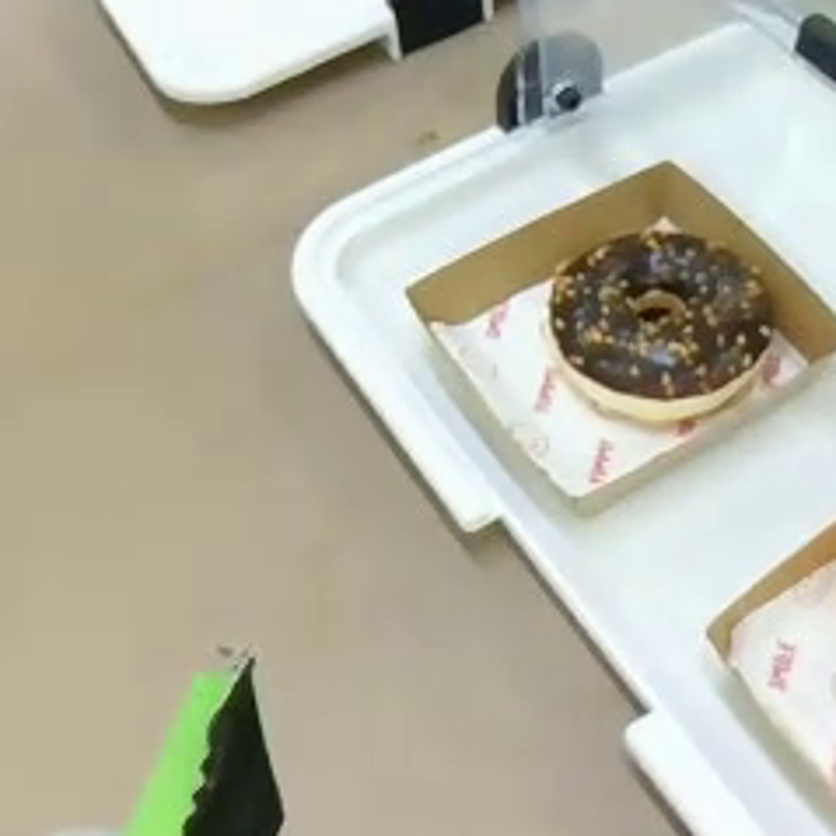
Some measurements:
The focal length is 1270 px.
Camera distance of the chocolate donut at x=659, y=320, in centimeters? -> 52.3 cm.
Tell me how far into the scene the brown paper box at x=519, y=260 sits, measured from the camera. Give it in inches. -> 21.7 in.
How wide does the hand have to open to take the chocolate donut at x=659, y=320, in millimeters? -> 91 mm.
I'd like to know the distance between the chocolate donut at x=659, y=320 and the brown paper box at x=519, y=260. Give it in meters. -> 0.071 m.
